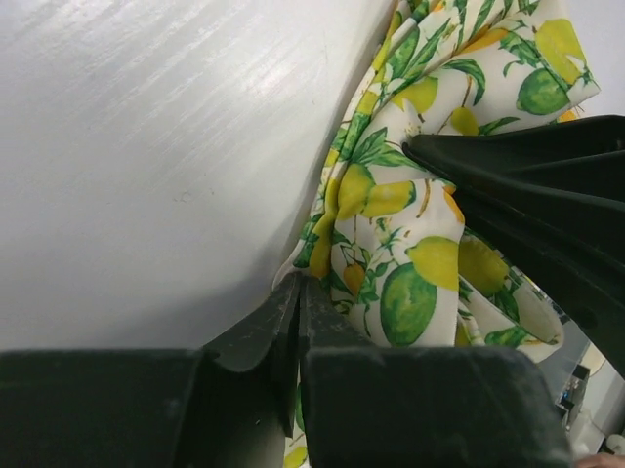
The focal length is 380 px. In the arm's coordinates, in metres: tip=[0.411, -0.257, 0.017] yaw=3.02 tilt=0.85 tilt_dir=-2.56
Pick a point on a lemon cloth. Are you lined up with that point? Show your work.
Lemon cloth: at (461, 67)
Where the gripper would land if lowered straight down: (300, 280)
Error right in the image ~ 0.059 m
Error up in the image ~ 0.077 m
Image right, in the arm's axes = (cos(yaw), sin(yaw)) = (cos(3.02), sin(3.02)) = (-0.993, 0.121)
Image up, in the arm's axes = (-sin(yaw), cos(yaw)) = (-0.121, -0.993)
Move = error right * image right + error up * image up = 0.059 * (-0.993, 0.121) + 0.077 * (-0.121, -0.993) = (-0.068, -0.069) m
Target = tip + move = (0.411, -0.257) + (-0.068, -0.069) = (0.343, -0.326) m
Length of the move = sqrt((-0.068)**2 + (-0.069)**2) = 0.097 m
Lined up (within 0.02 m)? 0.097 >= 0.02, so no
